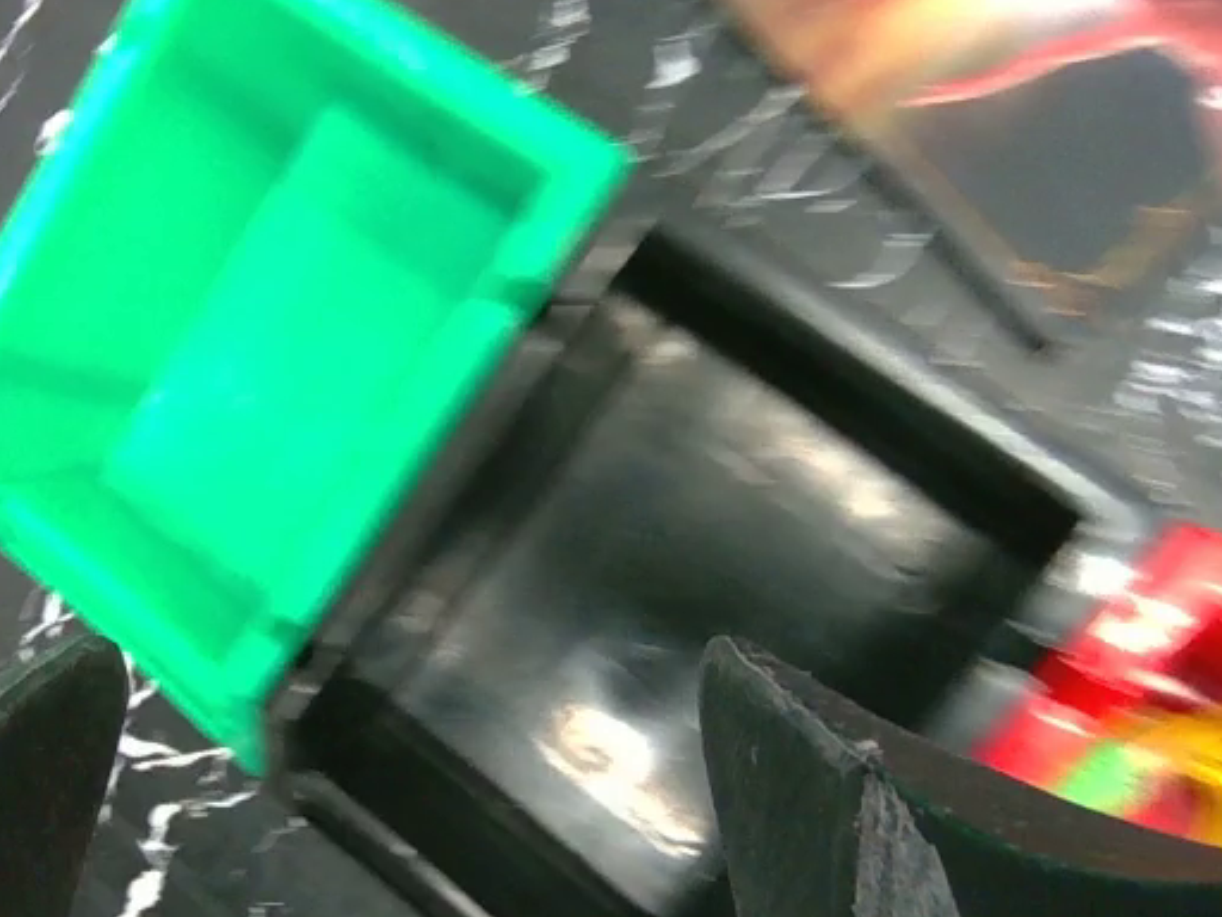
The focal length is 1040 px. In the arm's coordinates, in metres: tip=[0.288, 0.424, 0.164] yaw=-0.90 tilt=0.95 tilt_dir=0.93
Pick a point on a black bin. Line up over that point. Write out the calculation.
Black bin: pixel (686, 579)
Spot straight below the gripper: (600, 617)
Error right in the picture ≈ 0.024 m
Error up in the picture ≈ 0.011 m
Picture right, in the arm's axes = (cos(yaw), sin(yaw)) = (cos(-0.90), sin(-0.90)) = (0.622, -0.783)
Picture up, in the arm's axes = (-sin(yaw), cos(yaw)) = (0.783, 0.622)
Move = error right * picture right + error up * picture up = 0.024 * (0.622, -0.783) + 0.011 * (0.783, 0.622) = (0.024, -0.012) m
Target = tip + move = (0.288, 0.424) + (0.024, -0.012) = (0.312, 0.412) m
Length of the move = sqrt(0.024^2 + (-0.012)^2) = 0.027 m
Lined up to begin with (within 0.02 m)? 0.027 >= 0.02, so no
